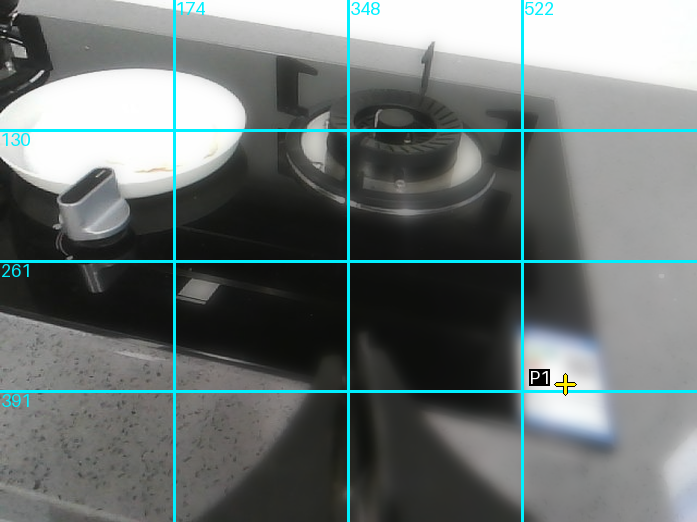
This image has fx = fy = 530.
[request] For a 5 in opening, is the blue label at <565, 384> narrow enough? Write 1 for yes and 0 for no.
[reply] 1
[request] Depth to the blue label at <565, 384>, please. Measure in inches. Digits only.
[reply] 11.4
